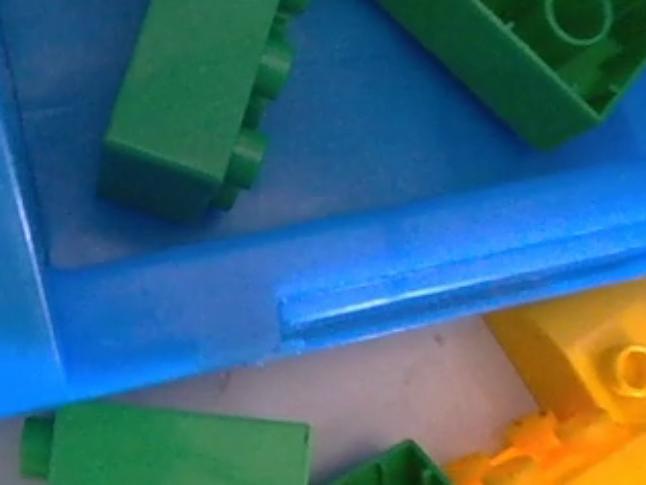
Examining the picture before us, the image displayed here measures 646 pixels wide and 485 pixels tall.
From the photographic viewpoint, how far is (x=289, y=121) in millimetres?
160

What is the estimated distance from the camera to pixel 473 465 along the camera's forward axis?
15.1 centimetres

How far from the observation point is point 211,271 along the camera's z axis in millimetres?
95

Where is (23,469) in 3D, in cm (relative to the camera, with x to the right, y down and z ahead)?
(-4.6, 3.5, 11.6)

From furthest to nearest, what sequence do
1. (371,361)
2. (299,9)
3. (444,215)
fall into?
(371,361)
(299,9)
(444,215)

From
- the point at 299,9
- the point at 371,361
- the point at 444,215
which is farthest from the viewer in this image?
the point at 371,361

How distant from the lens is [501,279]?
111mm

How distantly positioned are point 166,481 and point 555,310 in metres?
0.08

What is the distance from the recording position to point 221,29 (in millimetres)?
126

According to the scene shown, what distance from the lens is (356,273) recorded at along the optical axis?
0.10 m

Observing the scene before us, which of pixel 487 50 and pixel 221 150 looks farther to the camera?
pixel 487 50

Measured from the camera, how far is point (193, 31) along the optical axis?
12.4 centimetres

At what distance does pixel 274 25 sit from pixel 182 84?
21mm

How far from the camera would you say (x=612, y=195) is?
0.11 meters

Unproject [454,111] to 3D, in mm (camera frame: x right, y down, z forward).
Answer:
(26, -26, 170)

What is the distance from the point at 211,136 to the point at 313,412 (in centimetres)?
5.9

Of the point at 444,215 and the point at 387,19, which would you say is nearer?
the point at 444,215

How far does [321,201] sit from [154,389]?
4.8cm

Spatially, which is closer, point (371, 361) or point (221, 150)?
point (221, 150)

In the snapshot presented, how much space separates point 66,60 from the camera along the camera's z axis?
0.15 m

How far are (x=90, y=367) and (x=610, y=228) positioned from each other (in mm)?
70

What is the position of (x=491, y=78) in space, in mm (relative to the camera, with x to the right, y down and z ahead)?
(31, -31, 162)

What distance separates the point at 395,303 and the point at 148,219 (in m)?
0.06
